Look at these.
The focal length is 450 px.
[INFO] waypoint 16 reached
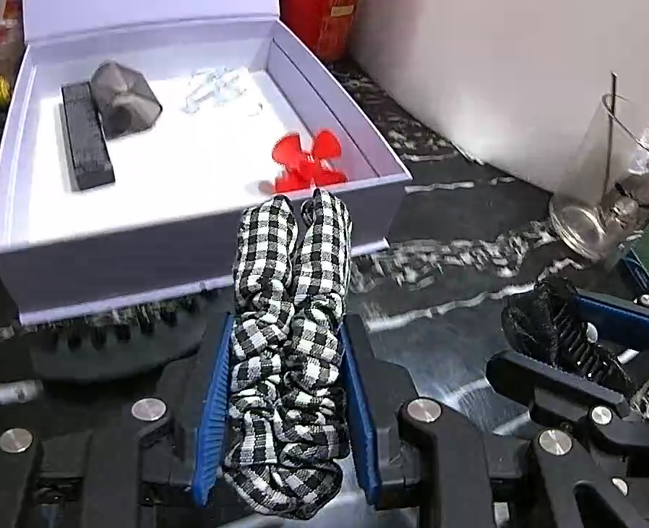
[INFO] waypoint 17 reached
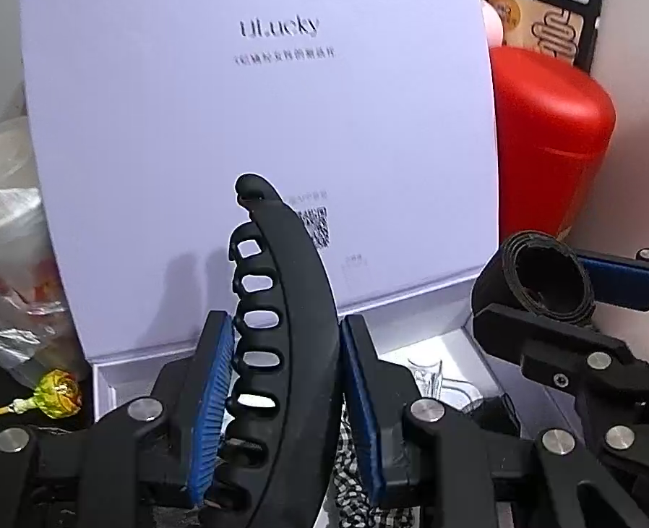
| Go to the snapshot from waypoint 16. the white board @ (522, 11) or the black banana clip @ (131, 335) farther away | the white board |
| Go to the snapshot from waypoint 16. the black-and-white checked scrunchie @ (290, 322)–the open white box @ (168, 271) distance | 12cm |
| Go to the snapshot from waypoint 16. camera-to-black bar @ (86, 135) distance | 26cm |
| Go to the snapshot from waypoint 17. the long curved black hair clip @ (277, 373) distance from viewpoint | 11cm |
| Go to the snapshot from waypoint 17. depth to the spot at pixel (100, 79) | 15cm |
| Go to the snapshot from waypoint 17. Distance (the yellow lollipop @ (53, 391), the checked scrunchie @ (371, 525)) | 18cm |
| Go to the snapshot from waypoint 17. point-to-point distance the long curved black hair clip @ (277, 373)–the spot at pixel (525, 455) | 6cm |
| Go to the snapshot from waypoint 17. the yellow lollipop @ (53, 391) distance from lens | 20cm |
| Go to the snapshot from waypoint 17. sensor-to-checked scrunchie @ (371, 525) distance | 17cm |
